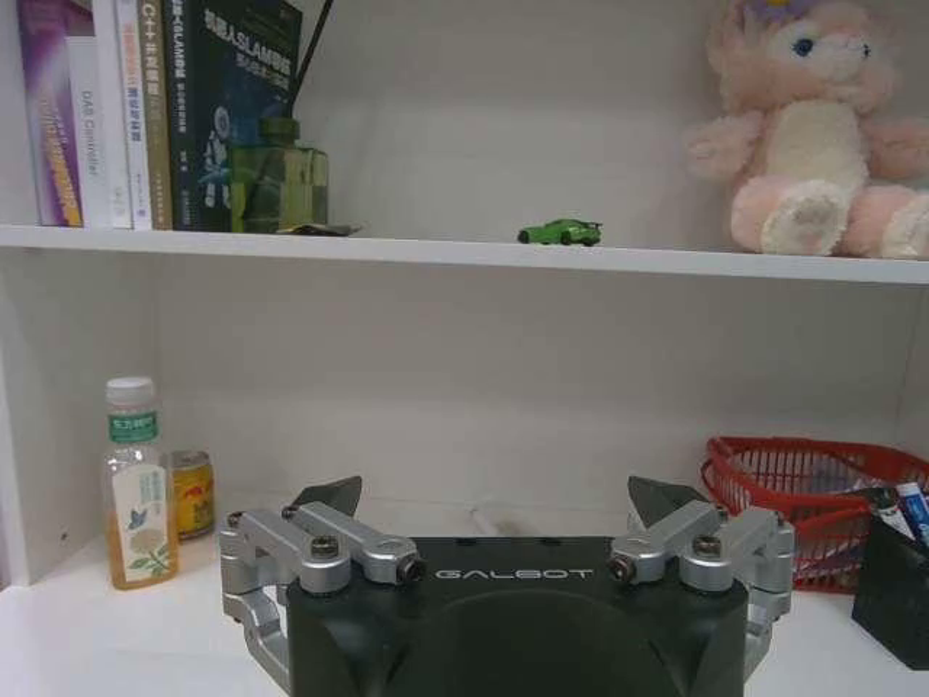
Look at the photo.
In the real world, the longest dimension of the small bottle @ (137, 472) is about 20.7 cm.
Weighing the pink plush bear against the red basket for camera distance, the nearer is the pink plush bear.
The z-distance from the camera to the tiny green toy car is 51.1 cm.
